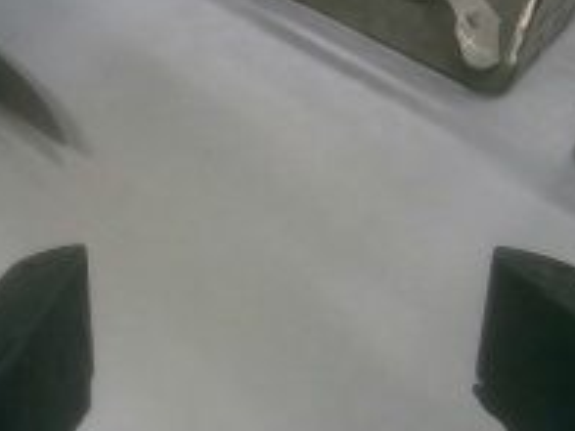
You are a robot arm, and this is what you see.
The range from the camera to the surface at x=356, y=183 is twenty-five centimetres.
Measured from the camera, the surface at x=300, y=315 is twenty-two centimetres away.
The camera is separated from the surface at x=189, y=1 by thirty-one centimetres.
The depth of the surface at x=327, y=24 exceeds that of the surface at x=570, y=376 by twenty-two centimetres.
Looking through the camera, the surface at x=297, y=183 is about twenty-five centimetres away.
